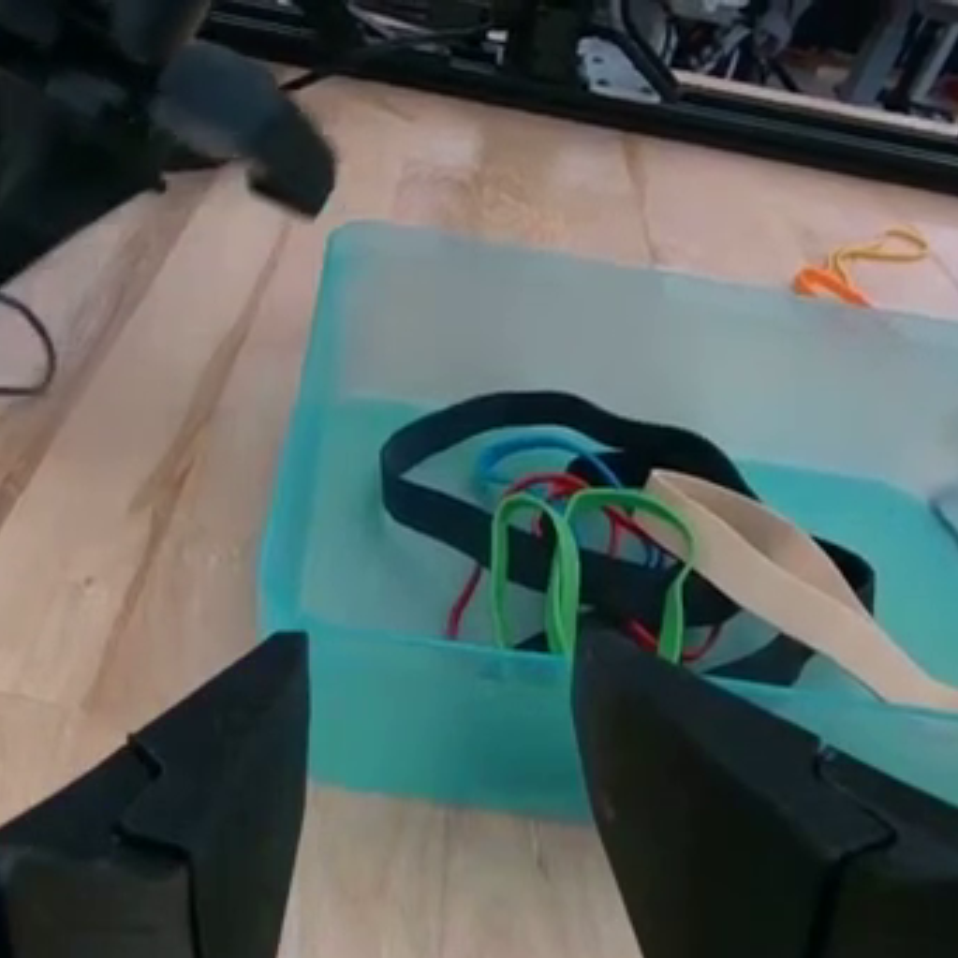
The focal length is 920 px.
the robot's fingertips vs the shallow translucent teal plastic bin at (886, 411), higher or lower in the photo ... lower
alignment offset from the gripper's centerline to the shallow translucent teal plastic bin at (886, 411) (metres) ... right: 0.19; down: 0.03
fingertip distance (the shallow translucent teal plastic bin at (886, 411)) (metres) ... 0.30
